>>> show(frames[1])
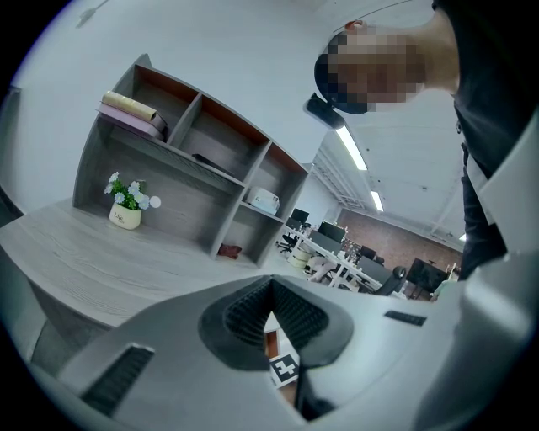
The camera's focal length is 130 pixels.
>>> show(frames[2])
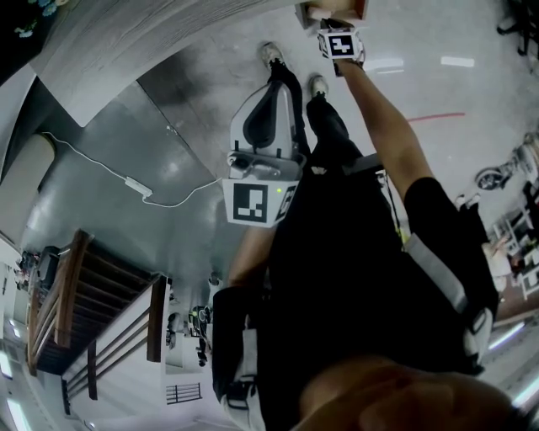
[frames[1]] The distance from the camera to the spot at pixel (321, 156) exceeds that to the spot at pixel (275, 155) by 2.31 m.
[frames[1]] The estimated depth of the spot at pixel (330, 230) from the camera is 2.53 m.
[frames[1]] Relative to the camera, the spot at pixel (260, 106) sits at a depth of 0.49 m.
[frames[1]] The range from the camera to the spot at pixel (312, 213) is 4.51 m.
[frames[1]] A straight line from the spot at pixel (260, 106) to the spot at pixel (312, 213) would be 4.35 m long.
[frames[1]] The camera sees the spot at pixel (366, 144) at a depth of 1.85 m.
